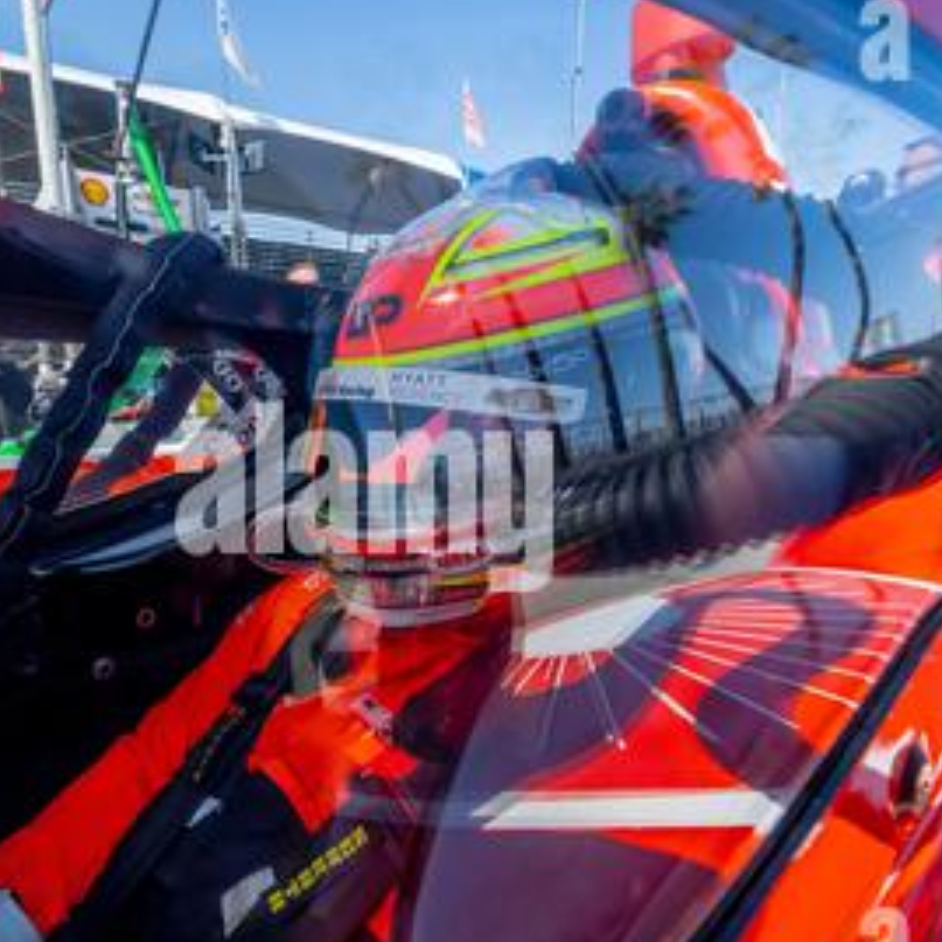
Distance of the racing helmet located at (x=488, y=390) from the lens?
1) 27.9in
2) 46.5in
1
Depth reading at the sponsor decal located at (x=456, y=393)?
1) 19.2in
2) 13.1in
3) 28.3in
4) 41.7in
3
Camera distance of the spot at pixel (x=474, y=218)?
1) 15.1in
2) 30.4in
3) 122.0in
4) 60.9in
2
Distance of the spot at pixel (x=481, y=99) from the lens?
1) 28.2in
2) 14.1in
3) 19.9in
1
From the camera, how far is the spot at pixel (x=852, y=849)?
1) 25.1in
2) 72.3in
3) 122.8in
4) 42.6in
1
